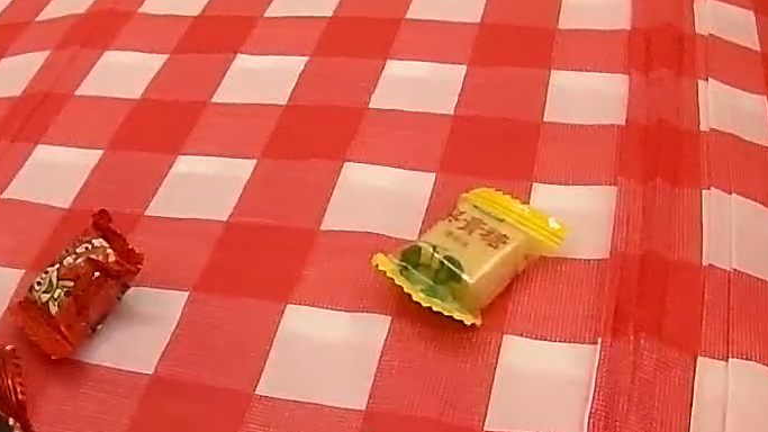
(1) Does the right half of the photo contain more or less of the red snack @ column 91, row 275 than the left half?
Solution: Less.
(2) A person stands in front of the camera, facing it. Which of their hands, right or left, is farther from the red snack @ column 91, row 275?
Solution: Left.
